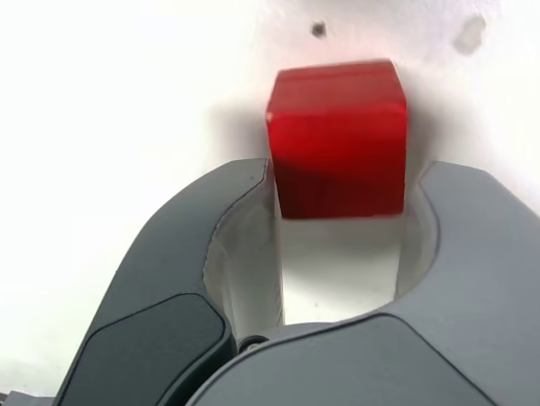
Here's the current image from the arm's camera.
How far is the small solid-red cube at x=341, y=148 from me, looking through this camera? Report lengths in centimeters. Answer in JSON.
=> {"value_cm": 11.8}
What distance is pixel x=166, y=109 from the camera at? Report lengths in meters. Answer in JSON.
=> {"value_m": 0.165}
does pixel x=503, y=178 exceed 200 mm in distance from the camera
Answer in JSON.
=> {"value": false}
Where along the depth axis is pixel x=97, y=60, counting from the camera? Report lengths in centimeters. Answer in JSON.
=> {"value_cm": 15.7}
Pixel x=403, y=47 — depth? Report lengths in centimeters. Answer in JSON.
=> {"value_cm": 14.0}
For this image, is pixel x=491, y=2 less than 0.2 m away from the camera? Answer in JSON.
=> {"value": true}
